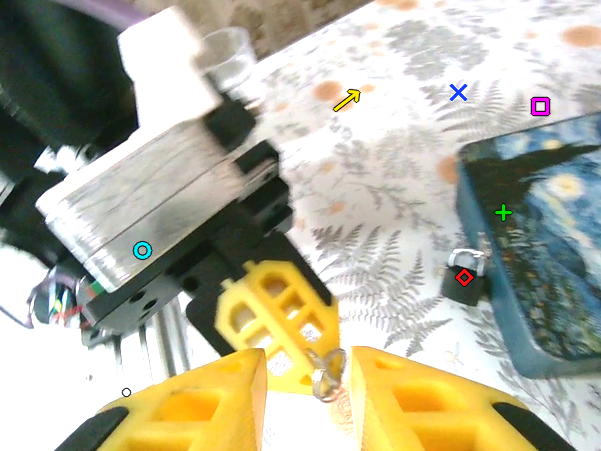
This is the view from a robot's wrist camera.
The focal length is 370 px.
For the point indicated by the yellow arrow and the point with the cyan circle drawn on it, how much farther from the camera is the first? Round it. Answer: Depth-wise, the point indicated by the yellow arrow exceeds the point with the cyan circle drawn on it by 39 centimeters.
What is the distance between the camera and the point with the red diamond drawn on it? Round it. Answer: The point with the red diamond drawn on it has a depth from the camera of 29 centimeters.
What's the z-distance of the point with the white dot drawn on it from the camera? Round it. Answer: The camera's distance to the point with the white dot drawn on it comes out to 35 centimeters.
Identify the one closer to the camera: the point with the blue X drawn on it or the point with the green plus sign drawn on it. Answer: Of the point with the blue X drawn on it and the point with the green plus sign drawn on it, the lower depth value goes to the point with the green plus sign drawn on it.
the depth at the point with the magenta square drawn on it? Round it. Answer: The depth at the point with the magenta square drawn on it is 39 centimeters.
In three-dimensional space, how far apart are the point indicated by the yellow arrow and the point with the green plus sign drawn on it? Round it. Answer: Straight-line distance, the point indicated by the yellow arrow to the point with the green plus sign drawn on it: 29 centimeters.
